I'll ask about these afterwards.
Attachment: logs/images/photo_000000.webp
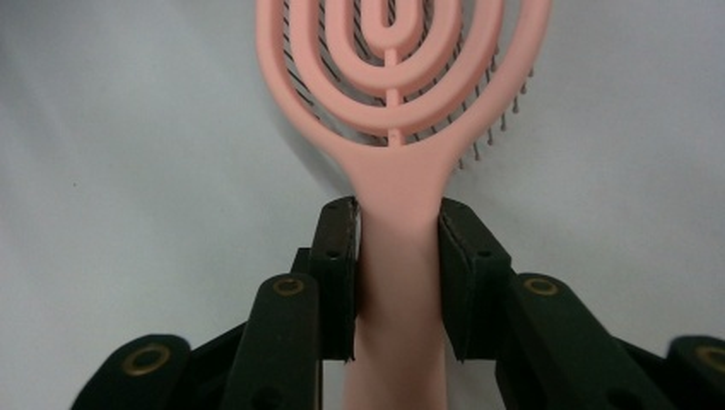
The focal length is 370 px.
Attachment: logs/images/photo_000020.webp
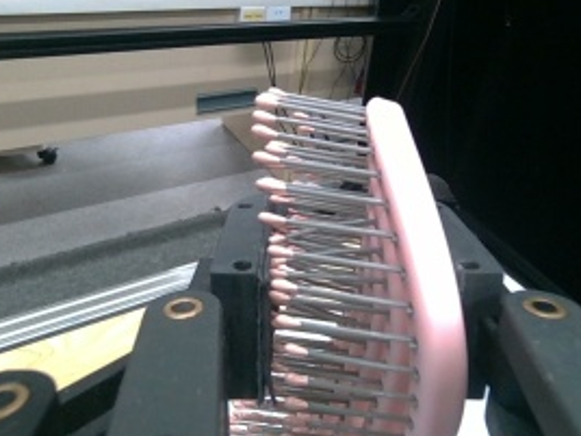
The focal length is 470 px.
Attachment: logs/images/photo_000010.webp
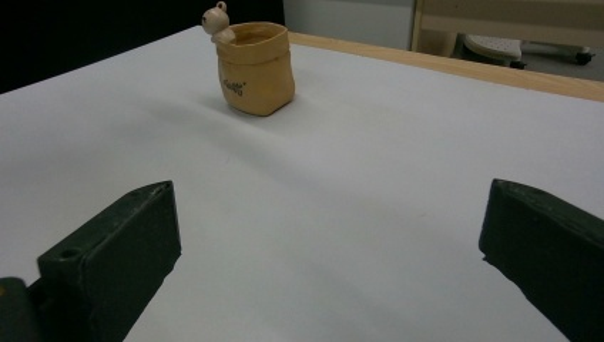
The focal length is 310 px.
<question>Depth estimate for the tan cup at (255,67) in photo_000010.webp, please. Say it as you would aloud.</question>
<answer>Three hundred millimetres</answer>
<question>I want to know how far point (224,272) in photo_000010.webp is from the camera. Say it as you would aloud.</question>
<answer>One hundred ninety-two millimetres</answer>
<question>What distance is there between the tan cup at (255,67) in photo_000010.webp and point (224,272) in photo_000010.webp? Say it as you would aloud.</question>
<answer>One hundred ninety-five millimetres</answer>
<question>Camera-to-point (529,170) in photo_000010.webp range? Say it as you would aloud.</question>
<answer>Two hundred thirty-two millimetres</answer>
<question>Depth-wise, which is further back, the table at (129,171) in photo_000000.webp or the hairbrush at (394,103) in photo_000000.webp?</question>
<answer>The table</answer>
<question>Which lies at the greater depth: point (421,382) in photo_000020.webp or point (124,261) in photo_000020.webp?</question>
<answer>Point (124,261) in photo_000020.webp</answer>
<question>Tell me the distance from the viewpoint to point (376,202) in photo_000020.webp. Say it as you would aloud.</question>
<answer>Eighty-nine millimetres</answer>
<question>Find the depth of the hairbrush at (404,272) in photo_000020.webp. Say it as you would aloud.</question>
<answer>Eighty-one millimetres</answer>
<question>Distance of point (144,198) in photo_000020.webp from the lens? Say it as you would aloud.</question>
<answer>One thousand seven hundred two millimetres</answer>
